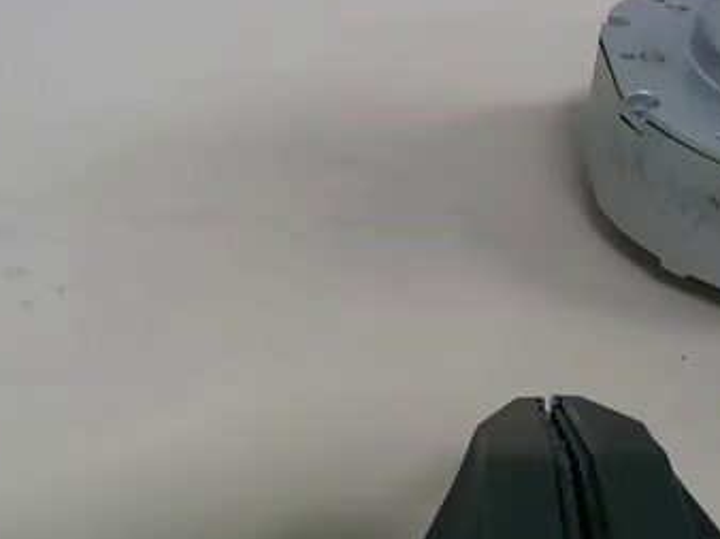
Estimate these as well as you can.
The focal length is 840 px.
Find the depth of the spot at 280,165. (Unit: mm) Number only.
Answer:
185
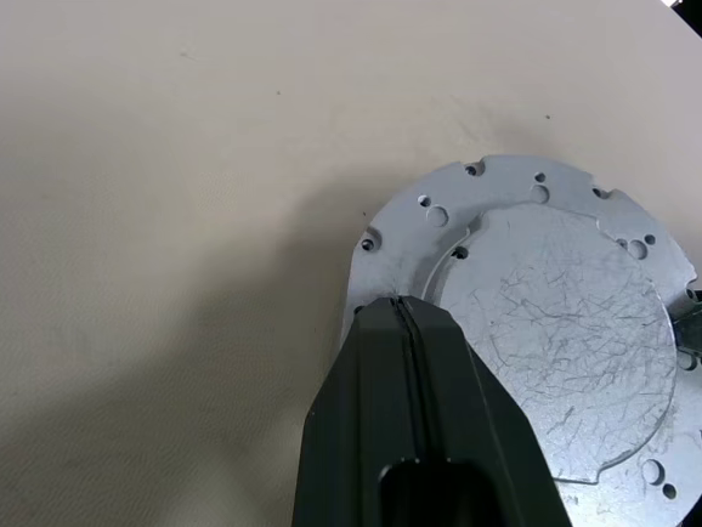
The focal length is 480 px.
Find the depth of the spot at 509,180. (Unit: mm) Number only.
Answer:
121
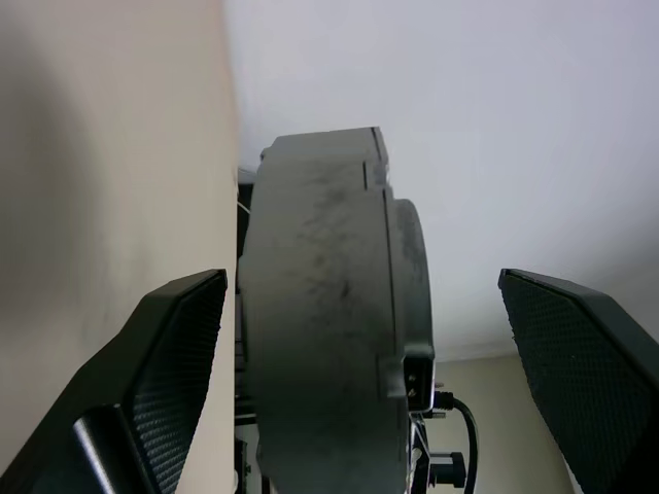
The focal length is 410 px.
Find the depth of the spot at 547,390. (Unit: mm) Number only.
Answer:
82
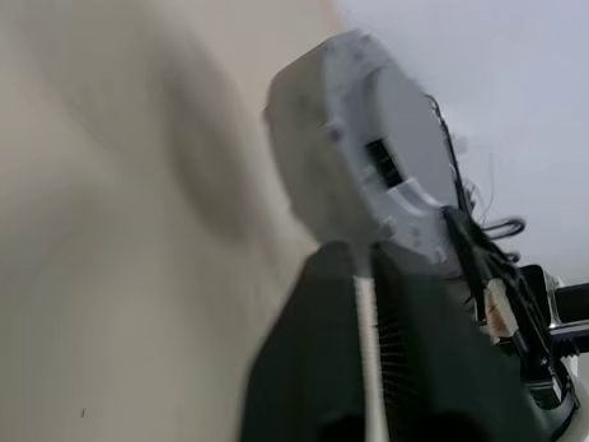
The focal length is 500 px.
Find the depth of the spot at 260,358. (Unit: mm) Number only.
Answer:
69
